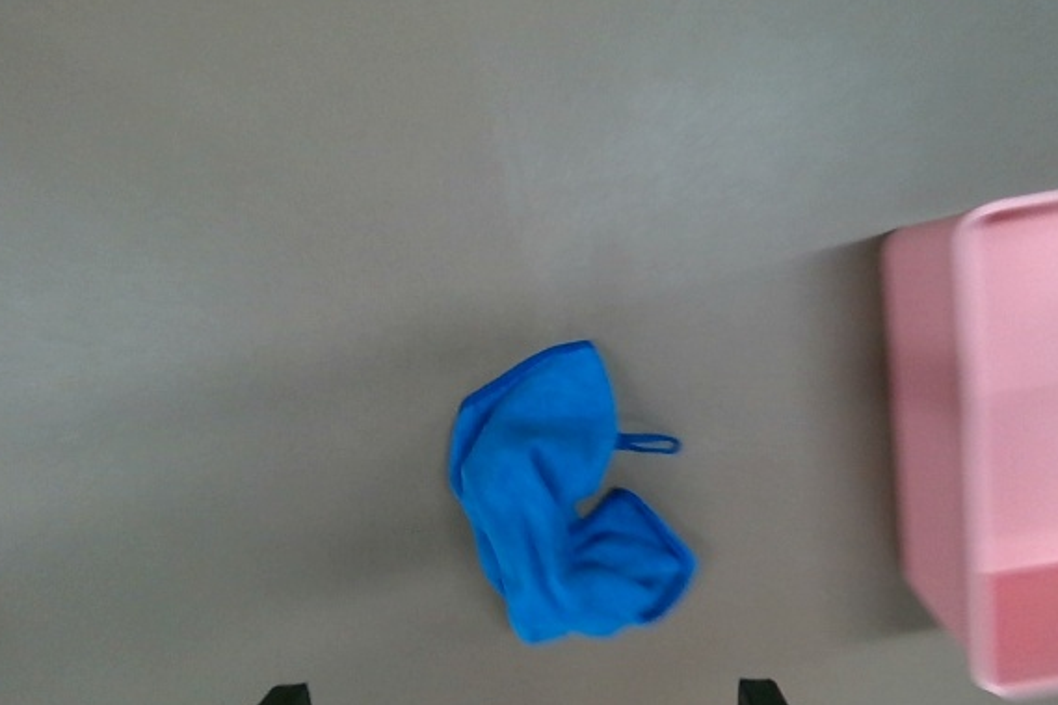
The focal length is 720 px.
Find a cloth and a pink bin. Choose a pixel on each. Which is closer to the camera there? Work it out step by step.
Cloth: at (538, 438), depth ≈ 36.4 cm
Pink bin: at (1025, 300), depth ≈ 40.2 cm
Compare the depths: 36.4 < 40.2
Answer: cloth
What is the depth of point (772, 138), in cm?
38.2
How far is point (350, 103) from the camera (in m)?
0.375
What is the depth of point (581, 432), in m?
0.376
